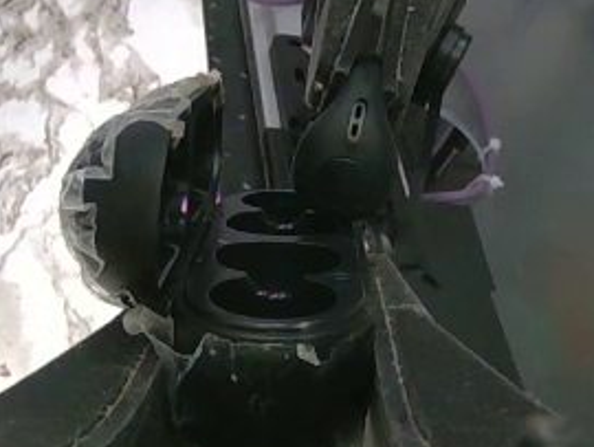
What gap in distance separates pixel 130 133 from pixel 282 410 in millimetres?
35

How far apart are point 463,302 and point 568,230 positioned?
0.113m

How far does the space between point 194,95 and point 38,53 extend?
44.7 centimetres

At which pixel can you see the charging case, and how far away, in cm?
(260, 291), 11.1 cm

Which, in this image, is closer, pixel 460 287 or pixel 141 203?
pixel 141 203

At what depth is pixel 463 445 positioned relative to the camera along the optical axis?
7.1 centimetres

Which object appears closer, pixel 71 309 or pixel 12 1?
pixel 71 309

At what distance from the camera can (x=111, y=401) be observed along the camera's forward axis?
87mm

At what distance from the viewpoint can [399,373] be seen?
93mm

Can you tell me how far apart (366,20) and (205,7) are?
1.676 feet

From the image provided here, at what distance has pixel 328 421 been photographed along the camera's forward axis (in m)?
0.096

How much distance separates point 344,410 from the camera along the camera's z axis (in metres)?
0.097

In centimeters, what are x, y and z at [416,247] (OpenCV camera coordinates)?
(7.1, 1.4, 51.3)

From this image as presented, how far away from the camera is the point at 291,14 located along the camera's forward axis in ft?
2.086

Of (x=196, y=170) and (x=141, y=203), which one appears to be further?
(x=196, y=170)

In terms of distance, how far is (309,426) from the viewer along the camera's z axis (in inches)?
3.72

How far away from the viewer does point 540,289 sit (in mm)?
519

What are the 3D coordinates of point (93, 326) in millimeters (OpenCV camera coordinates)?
(-98, 50, 424)
